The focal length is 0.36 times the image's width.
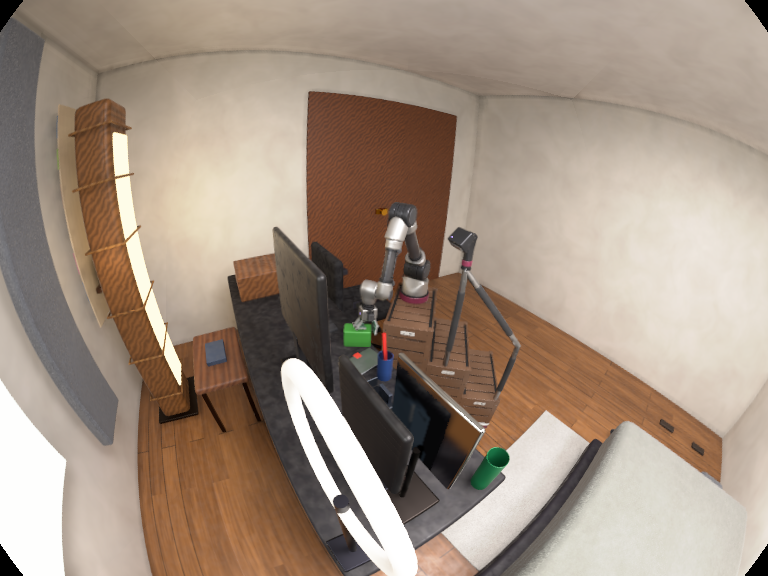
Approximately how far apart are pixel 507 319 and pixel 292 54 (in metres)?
3.595

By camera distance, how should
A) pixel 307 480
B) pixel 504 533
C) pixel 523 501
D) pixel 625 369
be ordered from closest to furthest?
pixel 307 480 → pixel 504 533 → pixel 523 501 → pixel 625 369

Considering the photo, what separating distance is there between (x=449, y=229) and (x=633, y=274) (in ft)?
8.077

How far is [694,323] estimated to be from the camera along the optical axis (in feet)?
4.758

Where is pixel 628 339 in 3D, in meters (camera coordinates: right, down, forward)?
(2.637, 0.555, 2.146)

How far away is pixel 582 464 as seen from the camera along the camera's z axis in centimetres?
119.3

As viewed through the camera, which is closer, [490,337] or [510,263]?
[490,337]

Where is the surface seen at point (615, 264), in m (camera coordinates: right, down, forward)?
(2.410, -0.245, 2.186)

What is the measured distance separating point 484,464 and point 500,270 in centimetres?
323.2

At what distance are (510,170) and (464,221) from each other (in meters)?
1.052

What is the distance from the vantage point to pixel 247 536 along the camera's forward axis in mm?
948

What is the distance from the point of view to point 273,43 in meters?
1.498

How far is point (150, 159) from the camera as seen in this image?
1517 millimetres

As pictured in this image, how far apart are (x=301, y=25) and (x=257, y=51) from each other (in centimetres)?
62.4

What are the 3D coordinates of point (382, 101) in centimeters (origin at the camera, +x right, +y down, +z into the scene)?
(-1.5, -189.9, 239.5)

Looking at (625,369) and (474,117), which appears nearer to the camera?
(625,369)

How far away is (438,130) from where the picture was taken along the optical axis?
2906 mm

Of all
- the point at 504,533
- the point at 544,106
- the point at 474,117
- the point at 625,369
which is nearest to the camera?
the point at 504,533

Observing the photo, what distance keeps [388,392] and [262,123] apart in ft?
7.518

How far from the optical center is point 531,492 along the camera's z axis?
123.4 centimetres

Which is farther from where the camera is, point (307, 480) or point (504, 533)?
point (504, 533)

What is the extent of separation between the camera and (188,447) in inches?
53.54

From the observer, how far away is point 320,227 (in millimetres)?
2669
